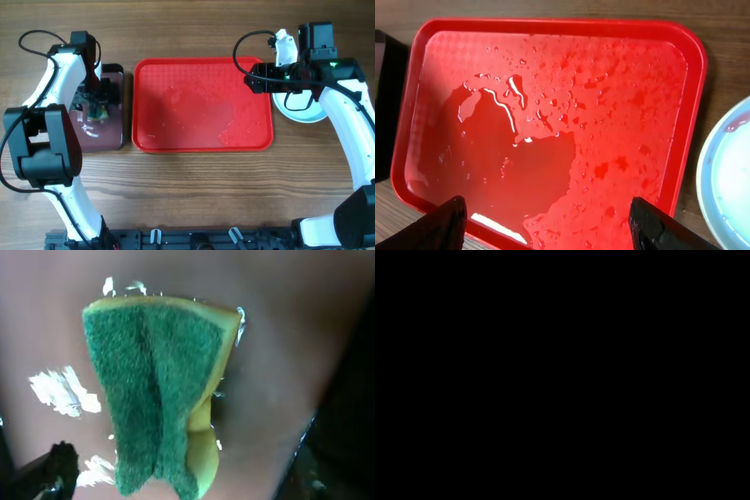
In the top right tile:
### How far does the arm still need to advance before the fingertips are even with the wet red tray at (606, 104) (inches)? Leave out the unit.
6.7

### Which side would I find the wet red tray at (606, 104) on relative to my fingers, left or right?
right

